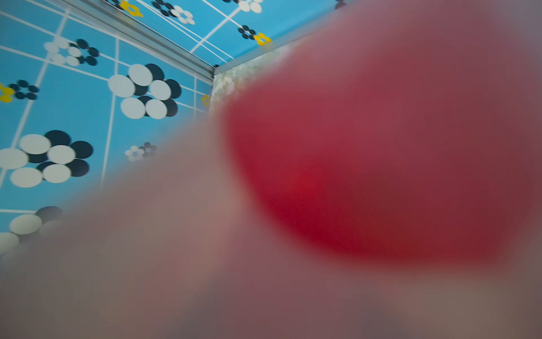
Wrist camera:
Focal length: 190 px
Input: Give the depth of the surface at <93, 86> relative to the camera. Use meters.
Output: 0.401 m
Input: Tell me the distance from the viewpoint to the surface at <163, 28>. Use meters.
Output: 0.428 m
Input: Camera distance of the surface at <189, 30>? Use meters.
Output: 0.422 m
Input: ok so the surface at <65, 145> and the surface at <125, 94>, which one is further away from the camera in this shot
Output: The surface at <125, 94>
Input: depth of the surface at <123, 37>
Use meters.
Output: 0.426 m
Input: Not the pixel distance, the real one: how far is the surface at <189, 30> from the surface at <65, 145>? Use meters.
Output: 0.337 m
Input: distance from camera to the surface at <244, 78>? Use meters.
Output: 0.413 m
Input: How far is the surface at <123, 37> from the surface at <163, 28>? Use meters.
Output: 0.090 m
